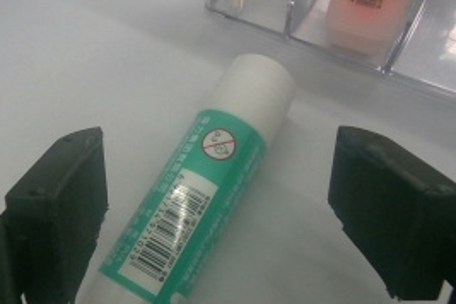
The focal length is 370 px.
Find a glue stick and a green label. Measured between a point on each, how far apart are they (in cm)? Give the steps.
Glue stick: at (140, 287), depth ≈ 9.0 cm
Green label: at (173, 229), depth ≈ 9.6 cm
Offset across the image ≈ 1.5 cm
Depth offset = 9.6 − 9.0 = 0.6 cm
Total distance = √(offset across the image² + depth offset²) = √(1.5² + 0.6²) = 1.6 cm
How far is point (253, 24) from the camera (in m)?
0.161
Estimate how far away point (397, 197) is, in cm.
7.4
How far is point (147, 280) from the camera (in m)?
0.091
